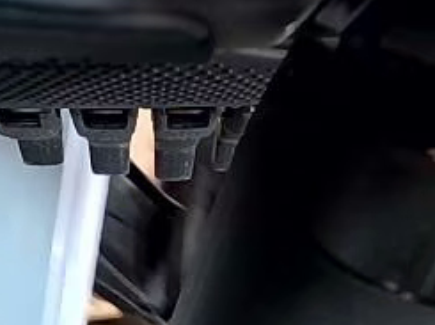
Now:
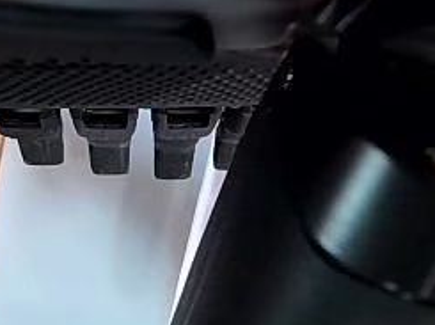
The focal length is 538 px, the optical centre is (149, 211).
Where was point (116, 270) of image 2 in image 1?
[4, 218]
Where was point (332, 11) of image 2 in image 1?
on the gripper
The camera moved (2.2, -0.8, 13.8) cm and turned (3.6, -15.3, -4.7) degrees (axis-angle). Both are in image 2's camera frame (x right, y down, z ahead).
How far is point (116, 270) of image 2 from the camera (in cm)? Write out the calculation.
Same point in image 1: (4, 218)
Lens distortion: small
With the camera's turn undone = (4, 218) rotated by (-3.6, 15.3, 4.7) degrees = (149, 245)
Parallax in x = 149 − 116 = 33 px
Pixels from centre = 149 − 149 = 0 px
Depth = (focal length × move right − pixels from centre × move ahead) ÷ parallax = (538 × 2.2 − 0 × 13.8) ÷ 33 = (1183.6 − 0) ÷ 33 = 1183.6 ÷ 33 = 35.9 cm
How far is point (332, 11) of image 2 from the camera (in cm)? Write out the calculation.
Same point in image 1: it moves with the camera, so can't triangulate
Estimated depth ≈ 5.5 cm
